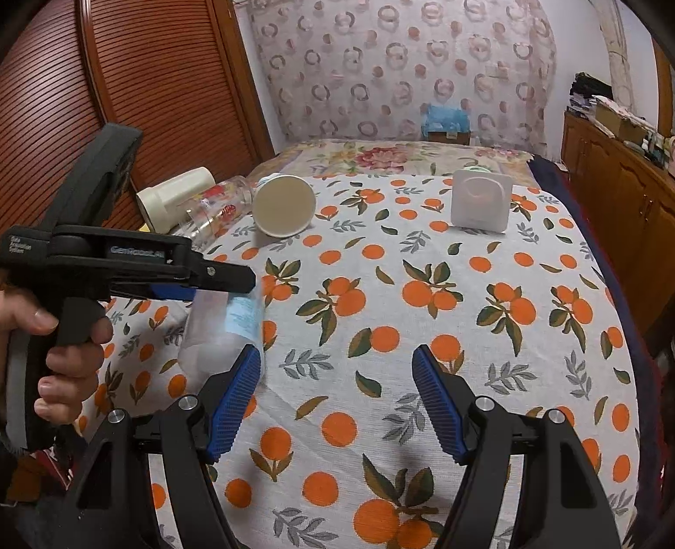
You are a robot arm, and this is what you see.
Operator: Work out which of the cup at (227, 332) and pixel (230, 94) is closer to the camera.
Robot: the cup at (227, 332)
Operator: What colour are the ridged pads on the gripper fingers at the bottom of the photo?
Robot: The ridged pads are blue.
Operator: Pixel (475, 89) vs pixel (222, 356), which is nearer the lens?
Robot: pixel (222, 356)
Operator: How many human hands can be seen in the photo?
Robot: One human hand can be seen.
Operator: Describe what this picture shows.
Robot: A hand on the left holds a black gripping tool near several cups and containers on a white cloth printed with oranges and leaves, with another gripper's fingers in the foreground and a patterned curtain and wooden cabinets behind.
